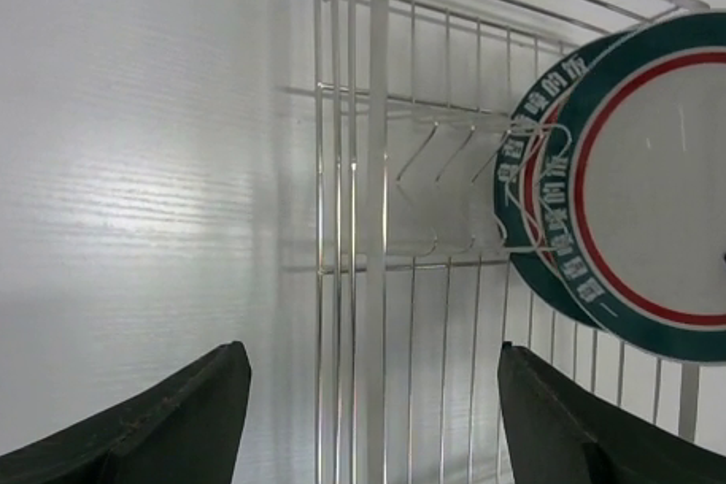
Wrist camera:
[request] Sideways distance, fingertips to the dish rack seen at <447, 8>, in mm? No need to be exact.
[reply] Maybe 44 mm to the right.
[request] Ignoring left-right and up-down, how far ahead of the fingers along the tool axis is the plate seen at <722, 130>, in mm? No need to be exact.
[reply] I'd say 206 mm.
[request] The plate seen at <722, 130> left of the gripper? Write 1 for yes and 0 for no.
[reply] 0
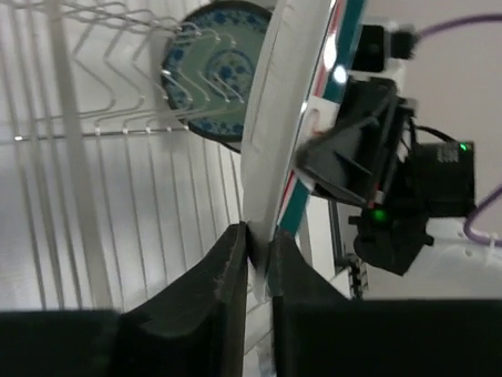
[request] Sideways distance, fingertips to the dish rack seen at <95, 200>, in mm? No need to be exact.
[reply] Maybe 157 mm to the left.
[request] Ignoring left-right and up-down, how far ahead of the fingers along the tool axis is the plate seen at <209, 62>, in mm? No need to be exact.
[reply] I'd say 318 mm.
[request] The plate seen at <209, 62> left of the gripper? Write 1 for yes and 0 for no.
[reply] 1
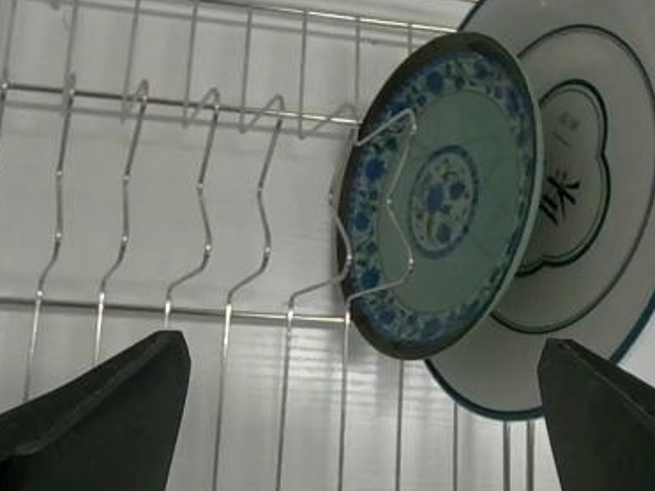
[request] Sideways distance, fingertips to the dish rack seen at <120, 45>, in mm? No need to be exact.
[reply] Maybe 134 mm to the left.
[request] Ignoring left-right and up-down, how far ahead of the fingers along the tool axis is the dish rack, in mm? No need to be exact.
[reply] I'd say 260 mm.
[request] The plate seen at <438, 195> left of the gripper? Write 1 for yes and 0 for no.
[reply] 0
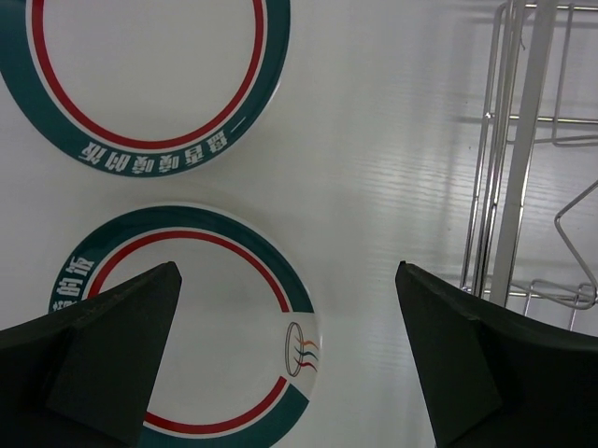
[request] Sideways distance, fingertips to the dish rack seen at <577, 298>, in mm? No need to be exact.
[reply] Maybe 198 mm to the right.
[request] Ignoring left-right and up-down, how far ahead of the fingers along the tool axis is the dish rack, in mm? No need to be exact.
[reply] I'd say 39 mm.
[request] The plate seen at <237, 373> left of the gripper? Write 1 for yes and 0 for no.
[reply] 1
